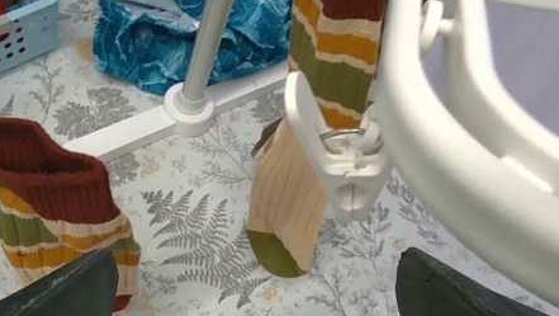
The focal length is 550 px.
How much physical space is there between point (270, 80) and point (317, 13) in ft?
1.12

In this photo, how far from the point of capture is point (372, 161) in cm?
14.4

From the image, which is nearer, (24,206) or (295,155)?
(24,206)

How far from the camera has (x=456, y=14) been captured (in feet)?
0.37

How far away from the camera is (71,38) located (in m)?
0.66

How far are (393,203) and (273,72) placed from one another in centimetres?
21.4

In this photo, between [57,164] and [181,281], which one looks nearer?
[57,164]

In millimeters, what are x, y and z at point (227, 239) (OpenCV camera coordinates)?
(-54, 84, 560)

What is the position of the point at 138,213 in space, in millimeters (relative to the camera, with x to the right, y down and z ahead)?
(-144, 57, 551)

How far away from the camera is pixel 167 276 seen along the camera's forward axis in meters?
0.52

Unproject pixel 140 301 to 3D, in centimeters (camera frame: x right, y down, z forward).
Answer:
(-13.1, 13.4, 50.1)

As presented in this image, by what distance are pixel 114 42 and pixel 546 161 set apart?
617 millimetres

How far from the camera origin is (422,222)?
0.63 m

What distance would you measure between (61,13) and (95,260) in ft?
2.05

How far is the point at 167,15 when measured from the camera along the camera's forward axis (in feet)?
2.26

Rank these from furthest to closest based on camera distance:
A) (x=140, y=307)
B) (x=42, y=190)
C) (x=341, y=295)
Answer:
1. (x=341, y=295)
2. (x=140, y=307)
3. (x=42, y=190)

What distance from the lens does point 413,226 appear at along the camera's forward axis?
2.061 ft

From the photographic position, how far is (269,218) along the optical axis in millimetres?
475

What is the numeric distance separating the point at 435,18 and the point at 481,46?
0.01 meters

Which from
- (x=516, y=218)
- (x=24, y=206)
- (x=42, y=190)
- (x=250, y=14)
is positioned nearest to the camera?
(x=516, y=218)

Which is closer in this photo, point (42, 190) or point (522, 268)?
point (522, 268)

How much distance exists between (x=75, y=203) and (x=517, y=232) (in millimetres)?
206

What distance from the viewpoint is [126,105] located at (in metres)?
0.62
